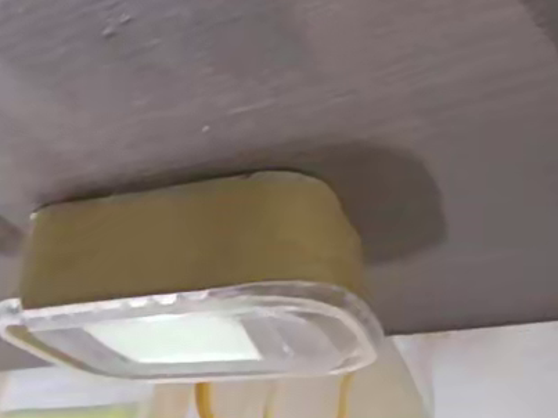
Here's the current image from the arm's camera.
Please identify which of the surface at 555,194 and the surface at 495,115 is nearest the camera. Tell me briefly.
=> I'd say the surface at 495,115.
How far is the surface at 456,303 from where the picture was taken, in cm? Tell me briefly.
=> The camera is 42.3 centimeters from the surface at 456,303.
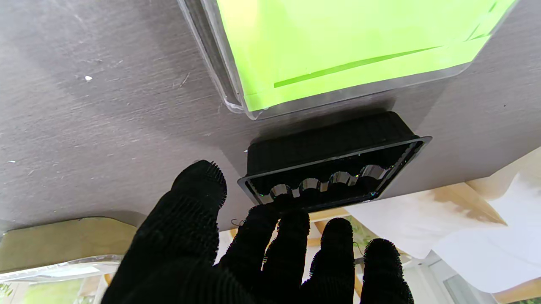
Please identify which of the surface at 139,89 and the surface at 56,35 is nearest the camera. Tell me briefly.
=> I'd say the surface at 56,35.
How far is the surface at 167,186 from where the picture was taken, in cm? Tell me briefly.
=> The camera is 25.6 centimeters from the surface at 167,186.
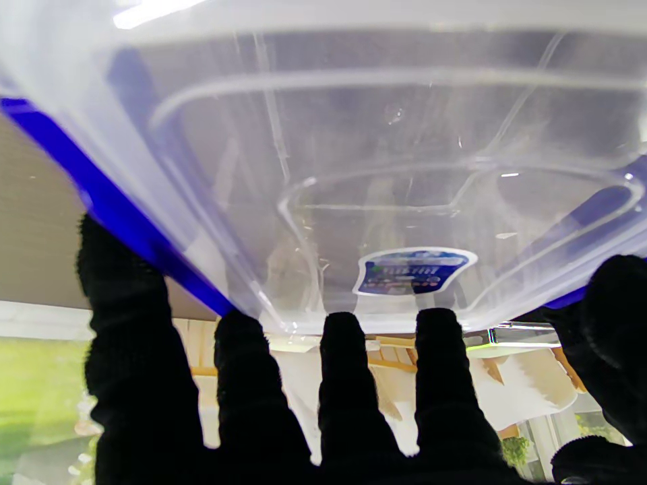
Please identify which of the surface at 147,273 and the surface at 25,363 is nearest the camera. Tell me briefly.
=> I'd say the surface at 147,273.
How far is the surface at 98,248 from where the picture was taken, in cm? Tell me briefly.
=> The camera is 8.1 centimeters from the surface at 98,248.
